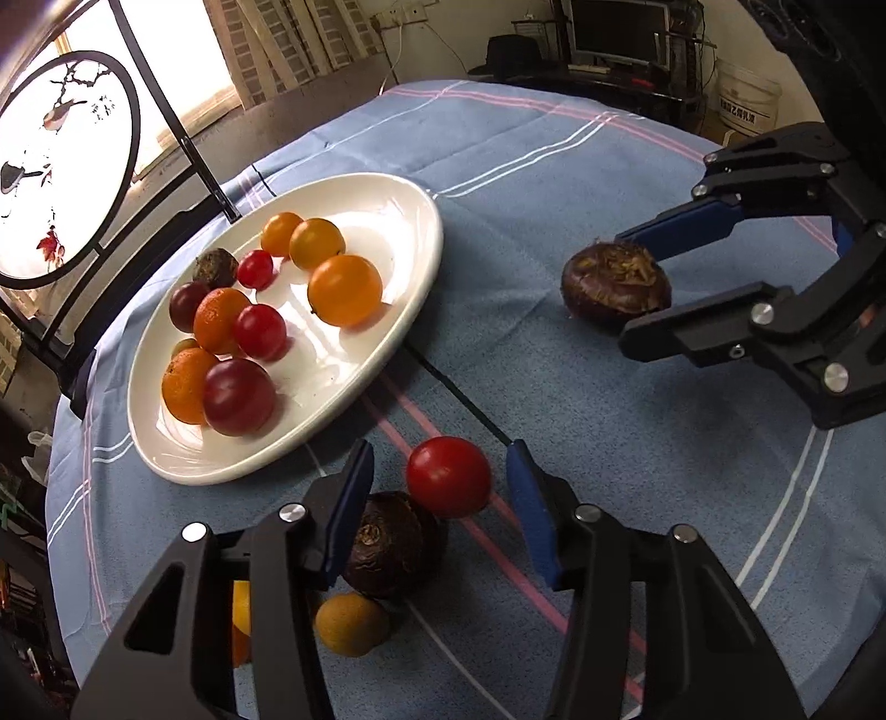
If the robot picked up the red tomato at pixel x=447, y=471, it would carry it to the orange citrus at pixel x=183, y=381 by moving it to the left in the frame.
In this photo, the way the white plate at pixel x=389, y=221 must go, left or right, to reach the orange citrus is left.
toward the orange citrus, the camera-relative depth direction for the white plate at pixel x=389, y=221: closer
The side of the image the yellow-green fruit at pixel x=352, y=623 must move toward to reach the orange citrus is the left.
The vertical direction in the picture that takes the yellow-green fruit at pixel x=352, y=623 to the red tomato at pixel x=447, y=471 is up.
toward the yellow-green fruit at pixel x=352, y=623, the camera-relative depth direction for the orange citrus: closer
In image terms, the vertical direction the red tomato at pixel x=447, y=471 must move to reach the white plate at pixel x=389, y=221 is up.
